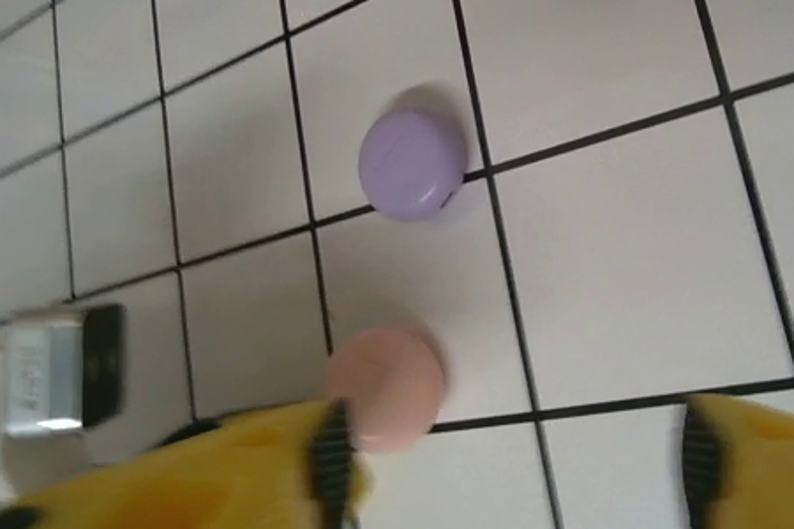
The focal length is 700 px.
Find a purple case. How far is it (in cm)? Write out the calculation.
Location: (411, 164)
Opposite edges: (412, 108), (412, 221)
Span in pixels = 221 - 108 = 113 px
Real span ≈ 4.7 cm
Depth = focal length · real span / span in pixels = 700 · 4.7 / 113 = 29.1 cm
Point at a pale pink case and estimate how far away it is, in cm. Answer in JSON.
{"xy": [385, 388], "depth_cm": 27.8}
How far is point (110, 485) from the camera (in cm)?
6.7
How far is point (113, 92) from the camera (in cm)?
42.4
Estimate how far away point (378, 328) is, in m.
0.313
